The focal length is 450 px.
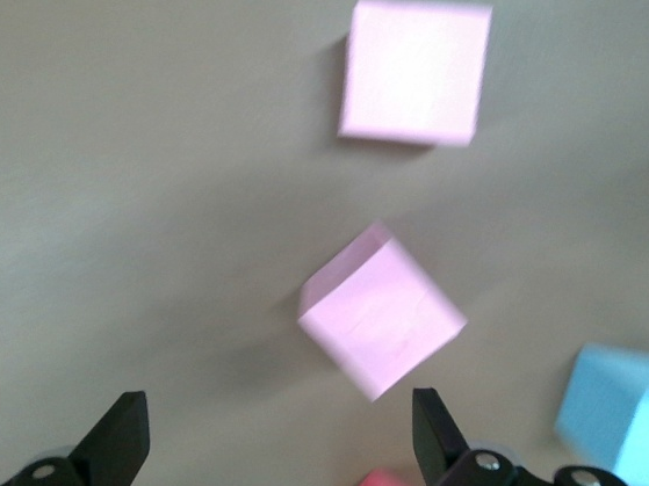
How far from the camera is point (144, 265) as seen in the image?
29.0 centimetres

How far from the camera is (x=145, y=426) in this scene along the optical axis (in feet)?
0.487

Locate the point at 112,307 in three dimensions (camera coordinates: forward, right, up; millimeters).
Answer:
(295, -142, -43)

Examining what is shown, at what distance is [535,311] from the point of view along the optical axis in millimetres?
299

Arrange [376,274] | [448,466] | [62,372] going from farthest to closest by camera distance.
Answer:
[62,372]
[376,274]
[448,466]

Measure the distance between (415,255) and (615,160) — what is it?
0.136 m

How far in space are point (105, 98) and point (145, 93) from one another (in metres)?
0.026

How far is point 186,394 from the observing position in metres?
0.308

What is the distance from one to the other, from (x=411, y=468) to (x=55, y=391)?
25.6cm

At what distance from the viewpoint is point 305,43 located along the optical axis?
10.39 inches

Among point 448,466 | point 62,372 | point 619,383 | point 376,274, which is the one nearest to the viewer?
point 448,466

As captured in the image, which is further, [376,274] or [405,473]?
[405,473]

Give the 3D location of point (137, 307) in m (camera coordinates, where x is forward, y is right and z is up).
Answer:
(0.296, -0.125, -0.043)

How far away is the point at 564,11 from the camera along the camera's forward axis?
0.262 meters

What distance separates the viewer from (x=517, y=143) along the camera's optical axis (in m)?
0.277

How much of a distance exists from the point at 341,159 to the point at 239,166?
6.4 cm

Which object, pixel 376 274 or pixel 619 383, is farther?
pixel 619 383

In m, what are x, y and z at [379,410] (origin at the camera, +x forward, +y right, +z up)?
(0.312, 0.037, -0.115)

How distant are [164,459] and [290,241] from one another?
0.604 ft

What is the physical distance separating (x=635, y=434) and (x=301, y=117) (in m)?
0.260

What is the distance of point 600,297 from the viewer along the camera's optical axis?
298mm

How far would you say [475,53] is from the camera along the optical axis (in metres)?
0.212

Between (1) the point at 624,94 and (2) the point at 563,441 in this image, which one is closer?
(1) the point at 624,94
